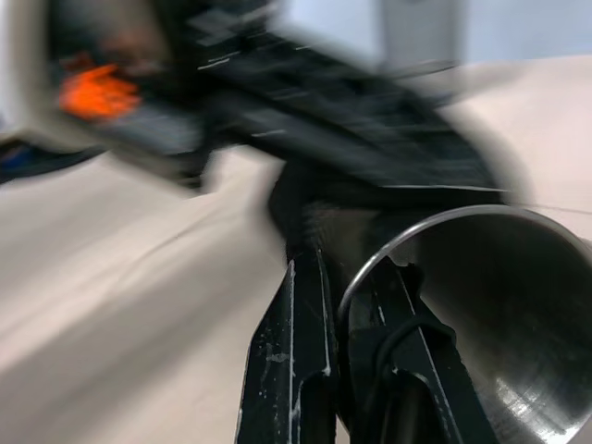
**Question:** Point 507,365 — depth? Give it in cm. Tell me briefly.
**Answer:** 8.7 cm from the camera.

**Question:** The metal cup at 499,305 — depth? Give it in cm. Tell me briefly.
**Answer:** 8.9 cm from the camera.

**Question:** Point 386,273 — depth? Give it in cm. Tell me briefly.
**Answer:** 7.0 cm from the camera.

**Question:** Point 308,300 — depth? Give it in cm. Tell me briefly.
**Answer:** 6.6 cm from the camera.

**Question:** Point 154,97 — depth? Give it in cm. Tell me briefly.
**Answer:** 7.4 cm from the camera.

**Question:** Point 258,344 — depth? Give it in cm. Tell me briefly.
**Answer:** 6.3 cm from the camera.

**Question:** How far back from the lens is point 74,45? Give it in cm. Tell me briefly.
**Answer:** 7.3 cm or so.

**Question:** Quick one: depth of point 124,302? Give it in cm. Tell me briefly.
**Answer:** Looks like 19.9 cm.

